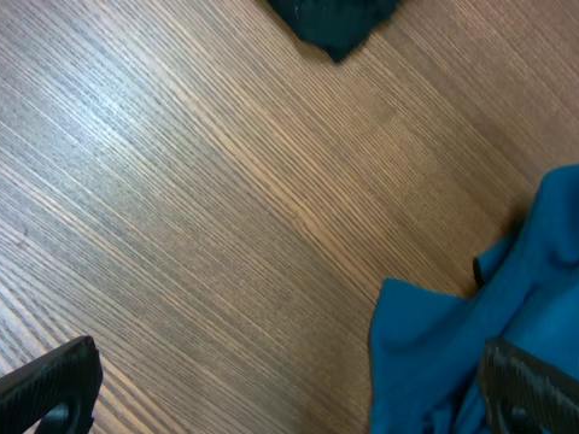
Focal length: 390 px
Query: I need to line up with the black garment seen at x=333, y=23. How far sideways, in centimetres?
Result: Roughly 2.4cm right.
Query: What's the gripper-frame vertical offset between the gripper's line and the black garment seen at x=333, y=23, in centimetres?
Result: Estimate: 7.4cm up.
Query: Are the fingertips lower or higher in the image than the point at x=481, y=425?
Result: The fingertips are higher in the image.
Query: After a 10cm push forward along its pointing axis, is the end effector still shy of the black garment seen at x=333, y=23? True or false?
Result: True.
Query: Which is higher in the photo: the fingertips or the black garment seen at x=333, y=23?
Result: In the photo, the black garment seen at x=333, y=23 appears higher than the fingertips.
